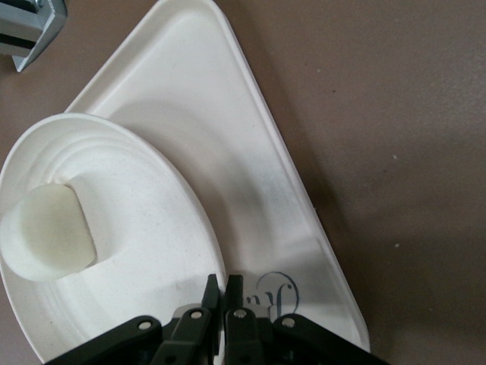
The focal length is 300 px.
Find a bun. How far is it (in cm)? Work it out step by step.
Pixel: (49, 233)
Endpoints: (27, 193), (58, 279)
Size in pixels = sqrt((58 - 27)^2 + (279 - 193)^2) = 91 px
Physical size ≈ 5.8 cm
Depth = focal length * physical size / size in pixels = 300 * 5.8 / 91 = 19.1 cm
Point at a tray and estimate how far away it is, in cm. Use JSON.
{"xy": [244, 174], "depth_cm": 16.0}
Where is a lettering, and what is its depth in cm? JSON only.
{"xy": [273, 293], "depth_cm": 16.1}
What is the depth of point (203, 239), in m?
0.167
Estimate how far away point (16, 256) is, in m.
0.174
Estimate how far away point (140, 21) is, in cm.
19.2
